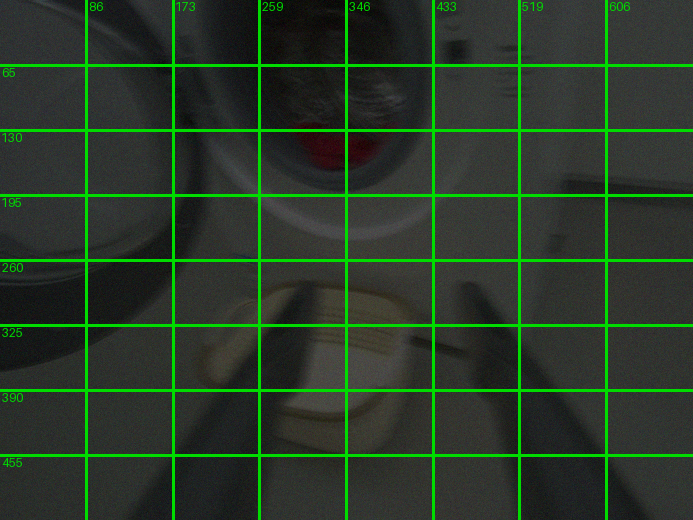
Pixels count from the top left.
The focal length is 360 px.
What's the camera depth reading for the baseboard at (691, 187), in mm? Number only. 751
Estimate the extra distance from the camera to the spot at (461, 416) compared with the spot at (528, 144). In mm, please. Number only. 143
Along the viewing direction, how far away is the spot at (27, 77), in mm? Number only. 411
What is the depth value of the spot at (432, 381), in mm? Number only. 560
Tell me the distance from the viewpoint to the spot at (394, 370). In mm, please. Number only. 424
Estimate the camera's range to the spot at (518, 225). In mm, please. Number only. 406
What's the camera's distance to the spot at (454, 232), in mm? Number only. 456
